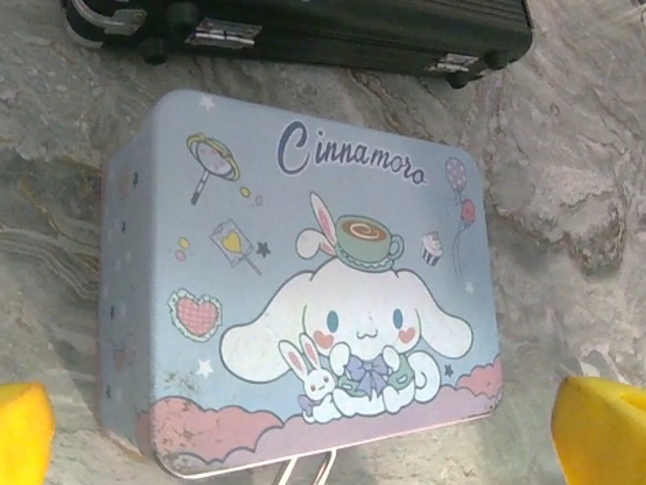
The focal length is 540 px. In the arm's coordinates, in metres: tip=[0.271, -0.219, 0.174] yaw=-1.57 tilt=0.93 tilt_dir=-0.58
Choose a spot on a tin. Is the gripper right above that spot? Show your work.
Tin: pixel (301, 291)
Where the gripper would land: (71, 386)
Gap right in the image ≈ 0.061 m
Gap up in the image ≈ 0.034 m
Image right, in the arm's axes = (cos(yaw), sin(yaw)) = (cos(-1.57), sin(-1.57)) = (0.001, -1.000)
Image up, in the arm's axes = (-sin(yaw), cos(yaw)) = (1.000, 0.001)
Move = gap right × image right + gap up × image up = 0.061 × (0.001, -1.000) + 0.034 × (1.000, 0.001) = (0.034, -0.061) m
Target = tip + move = (0.271, -0.219) + (0.034, -0.061) = (0.305, -0.280) m
Length of the move = √(0.034² + (-0.061)²) = 0.070 m
Lined up (within 0.02 m)? 0.070 ≥ 0.02, so no
